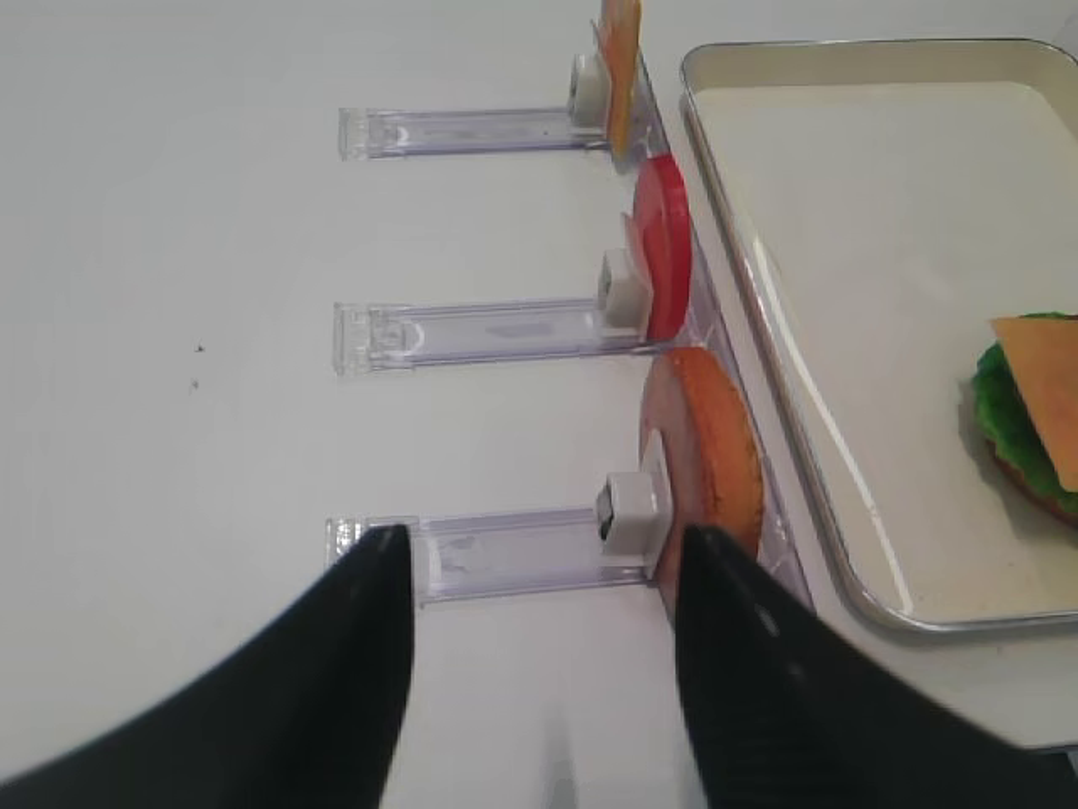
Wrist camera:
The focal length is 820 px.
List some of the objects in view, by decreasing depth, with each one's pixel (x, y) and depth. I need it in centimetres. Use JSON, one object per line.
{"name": "beige metal tray", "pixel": [878, 204], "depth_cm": 46.2}
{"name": "orange toy cheese slice", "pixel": [619, 26], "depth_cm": 42.6}
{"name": "red toy tomato slice", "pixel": [661, 206], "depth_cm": 35.2}
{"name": "toy burger bun", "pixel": [1026, 385], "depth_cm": 33.3}
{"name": "toy burger bun", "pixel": [701, 418], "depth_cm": 26.3}

